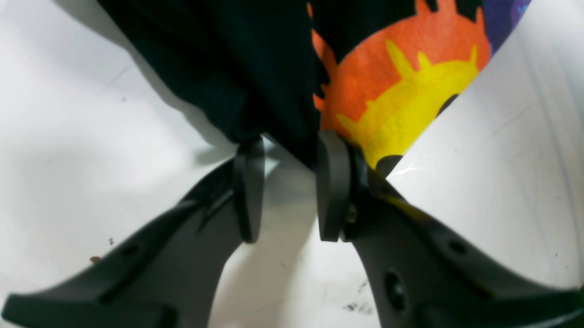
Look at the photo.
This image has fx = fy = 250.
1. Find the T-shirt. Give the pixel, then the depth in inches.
256,54, 4 inches
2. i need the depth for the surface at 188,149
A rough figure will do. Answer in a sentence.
The z-distance from the camera to the surface at 188,149 is 4 inches.
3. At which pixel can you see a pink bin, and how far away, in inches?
No pink bin in view, so I can't say.
